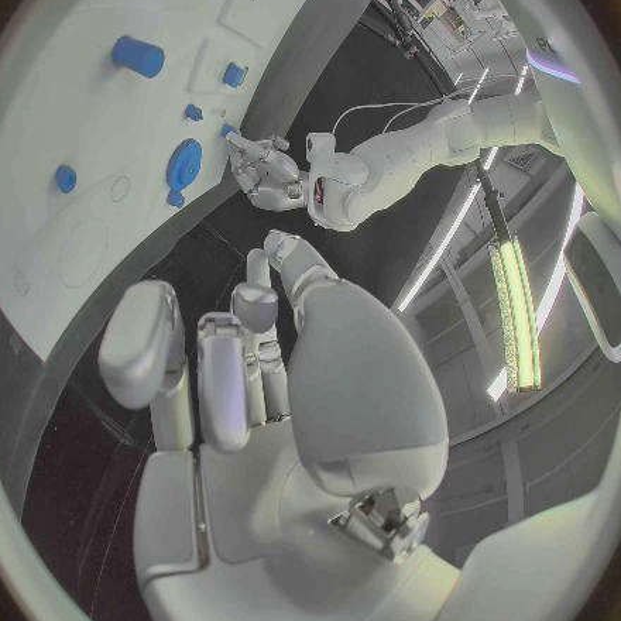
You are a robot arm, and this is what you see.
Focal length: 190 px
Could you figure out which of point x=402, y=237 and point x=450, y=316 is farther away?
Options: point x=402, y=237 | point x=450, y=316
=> point x=450, y=316
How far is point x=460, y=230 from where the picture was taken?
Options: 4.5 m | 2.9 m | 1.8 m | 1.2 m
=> 2.9 m
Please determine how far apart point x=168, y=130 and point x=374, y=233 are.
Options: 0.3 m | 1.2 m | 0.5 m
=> 1.2 m
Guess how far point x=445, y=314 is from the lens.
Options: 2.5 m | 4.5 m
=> 2.5 m
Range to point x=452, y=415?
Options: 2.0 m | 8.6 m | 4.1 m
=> 2.0 m
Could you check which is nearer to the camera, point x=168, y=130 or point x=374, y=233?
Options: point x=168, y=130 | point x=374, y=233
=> point x=168, y=130
